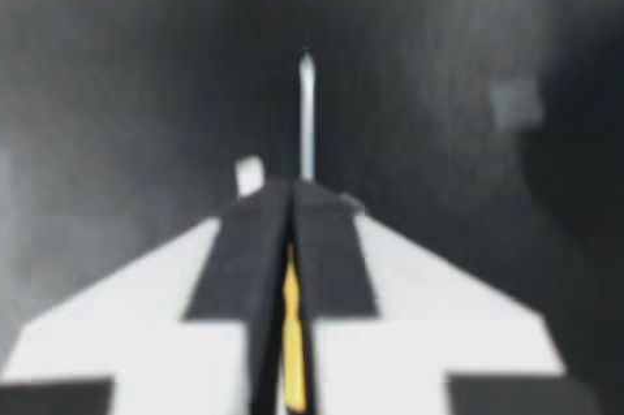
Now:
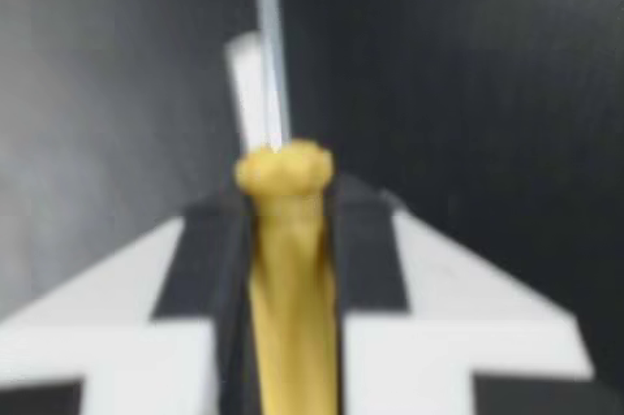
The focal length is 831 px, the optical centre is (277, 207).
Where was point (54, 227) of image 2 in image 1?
[104, 265]
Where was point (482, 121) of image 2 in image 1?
[405, 209]
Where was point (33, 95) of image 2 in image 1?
[97, 174]
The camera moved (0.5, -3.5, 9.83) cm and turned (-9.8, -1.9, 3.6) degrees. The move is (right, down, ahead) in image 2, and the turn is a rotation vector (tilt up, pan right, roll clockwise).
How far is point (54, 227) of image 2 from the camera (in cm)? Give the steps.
Match in image 1: (104, 265)
Lens distortion: small
Without the rotation = (104, 265) rotated by (9.8, 1.9, -3.6) degrees = (132, 133)
Disparity in y = 133 - 227 = -94 px
Pixels from centre = 133 - 207 = -74 px
Depth = (focal length * move down - pixels from centre * move ahead) / disparity = (831 * (-3.5) - (-74) * 9.83) / (-94) = (-2908.5 - (-727.42)) / (-94) = -2181.08 / (-94) = 23.2 cm
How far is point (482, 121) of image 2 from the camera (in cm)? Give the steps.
Match in image 1: (405, 209)
Lens distortion: small
Without the rotation = (405, 209) rotated by (9.8, 1.9, -3.6) degrees = (431, 56)
Disparity in y = 56 - 121 = -65 px
Pixels from centre = 56 - 207 = -151 px
Depth = (focal length * move down - pixels from centre * move ahead) / disparity = (831 * (-3.5) - (-151) * 9.83) / (-65) = (-2908.5 - (-1484.33)) / (-65) = -1424.17 / (-65) = 21.9 cm
